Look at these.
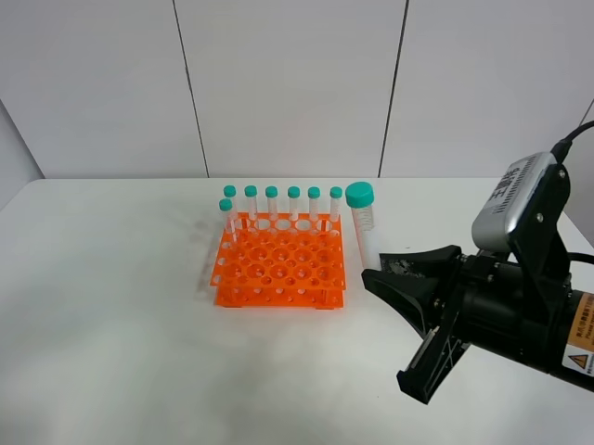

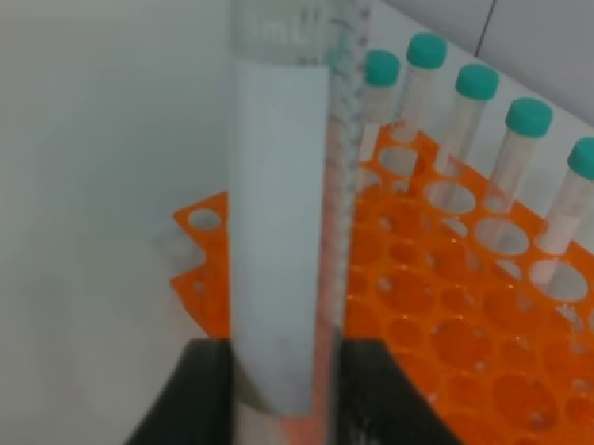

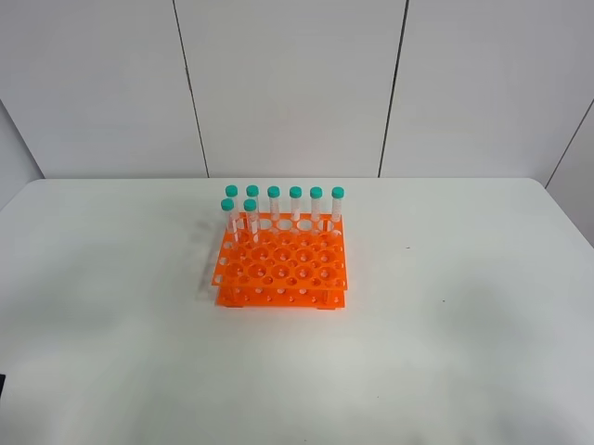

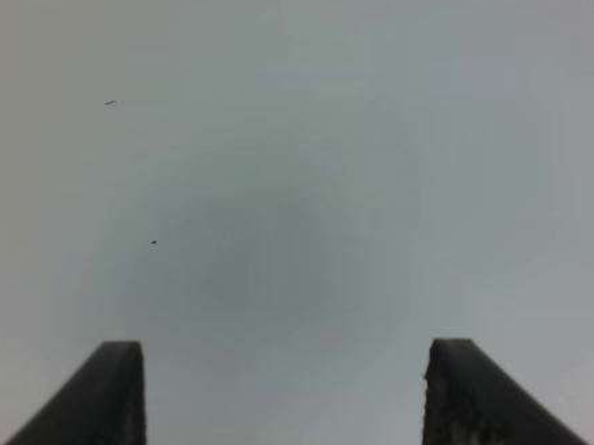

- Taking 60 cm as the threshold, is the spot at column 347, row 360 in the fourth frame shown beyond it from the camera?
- no
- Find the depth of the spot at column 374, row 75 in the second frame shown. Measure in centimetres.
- about 43.4 cm
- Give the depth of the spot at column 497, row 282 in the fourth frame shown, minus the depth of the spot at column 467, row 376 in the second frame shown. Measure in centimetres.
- 6.9 cm
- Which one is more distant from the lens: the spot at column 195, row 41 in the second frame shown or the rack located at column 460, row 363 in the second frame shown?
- the spot at column 195, row 41 in the second frame shown
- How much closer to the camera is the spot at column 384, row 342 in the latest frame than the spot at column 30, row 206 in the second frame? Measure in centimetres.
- 6.6 cm
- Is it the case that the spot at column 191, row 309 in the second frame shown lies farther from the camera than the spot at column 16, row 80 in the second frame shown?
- no
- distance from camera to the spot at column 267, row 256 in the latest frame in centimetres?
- about 45.6 cm
